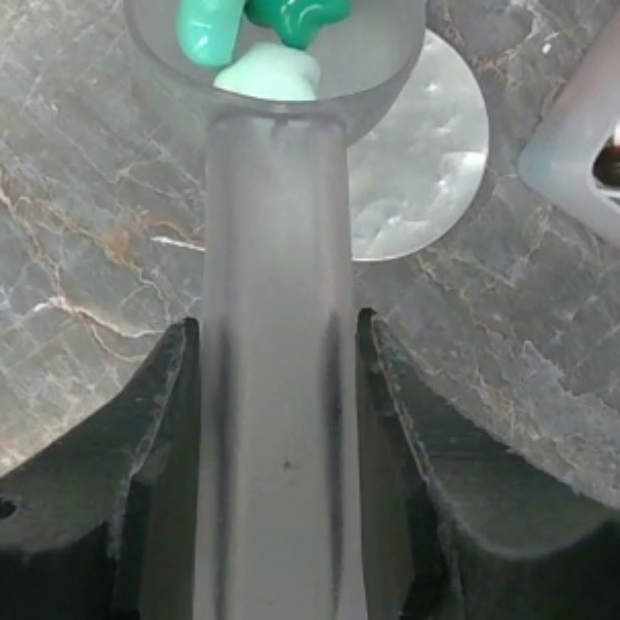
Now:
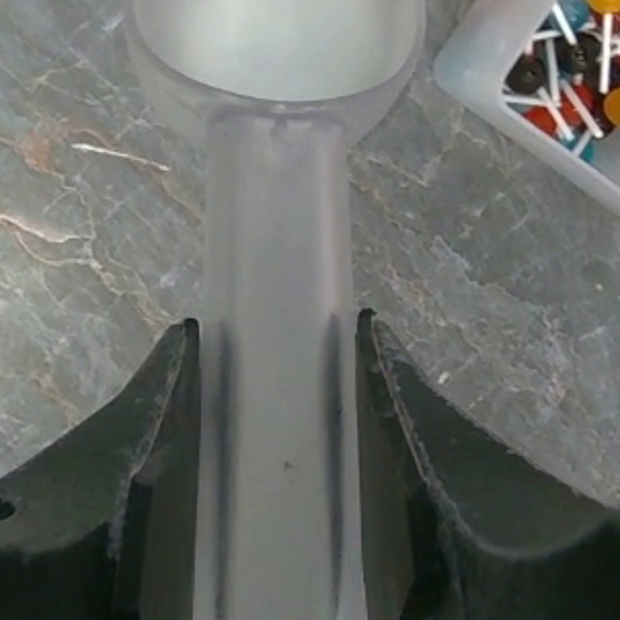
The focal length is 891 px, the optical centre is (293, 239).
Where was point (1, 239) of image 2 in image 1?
[76, 332]
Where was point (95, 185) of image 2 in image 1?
[173, 279]
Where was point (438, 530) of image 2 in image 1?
on the gripper
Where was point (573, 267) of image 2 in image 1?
out of view
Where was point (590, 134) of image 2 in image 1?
out of view
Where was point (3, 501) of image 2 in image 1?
on the gripper
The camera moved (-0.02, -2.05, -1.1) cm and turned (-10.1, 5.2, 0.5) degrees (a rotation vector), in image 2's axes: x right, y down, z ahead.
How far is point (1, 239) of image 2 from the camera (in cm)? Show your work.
Same point in image 1: (76, 332)
Lens distortion: small
With the camera's turn undone = (76, 332) rotated by (10.1, -5.2, -0.5) degrees = (-11, 177)
Parallax in y = 177 - 239 = -62 px
Pixels from centre = 177 - 239 = -62 px
Depth = (focal length * move down - pixels from centre * move ahead) / parallax = (891 * (-2.05) - (-62) * (-1.1)) / (-62) = (-1826.55 - 68.2) / (-62) = -1894.75 / (-62) = 30.6 cm
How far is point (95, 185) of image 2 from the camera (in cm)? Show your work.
Same point in image 1: (173, 279)
Lens distortion: small
With the camera's turn undone = (173, 279) rotated by (10.1, -5.2, -0.5) degrees = (88, 122)
Parallax in y = 122 - 185 = -63 px
Pixels from centre = 122 - 239 = -117 px
Depth = (focal length * move down - pixels from centre * move ahead) / parallax = (891 * (-2.05) - (-117) * (-1.1)) / (-63) = (-1826.55 - 128.7) / (-63) = -1955.25 / (-63) = 31.0 cm
